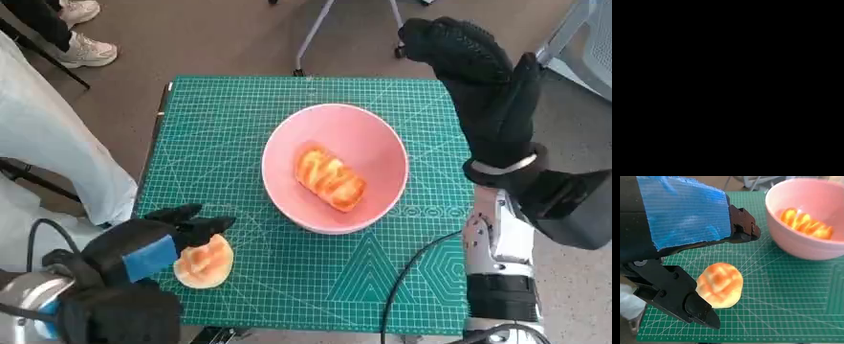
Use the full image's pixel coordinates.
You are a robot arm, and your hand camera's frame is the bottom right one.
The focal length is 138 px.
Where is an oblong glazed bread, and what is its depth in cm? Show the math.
Pixel: (805, 222)
Endpoints: (781, 213), (831, 235)
Apparent span = √((831 - 781)² + (235 - 213)²) = 55 px
Physical span ≈ 10.8 cm
Distance = focal length × physical span / apparent span = 138 × 10.8 / 55 = 27.1 cm
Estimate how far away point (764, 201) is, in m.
0.419
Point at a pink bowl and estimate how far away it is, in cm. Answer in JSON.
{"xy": [816, 242], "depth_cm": 19.4}
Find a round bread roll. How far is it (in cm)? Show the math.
Pixel: (719, 285)
Endpoints: (705, 269), (738, 300)
Apparent span = √((738 - 705)² + (300 - 269)²) = 45 px
Physical span ≈ 7.3 cm
Distance = focal length × physical span / apparent span = 138 × 7.3 / 45 = 22.4 cm
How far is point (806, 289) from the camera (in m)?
0.247
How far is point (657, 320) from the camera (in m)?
0.220
